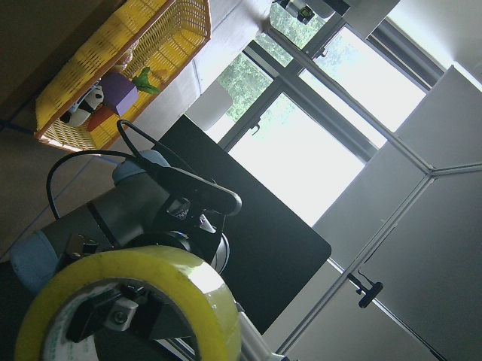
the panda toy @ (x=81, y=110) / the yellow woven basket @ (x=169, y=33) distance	0.30 metres.
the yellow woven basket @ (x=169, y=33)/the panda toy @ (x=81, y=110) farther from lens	The yellow woven basket.
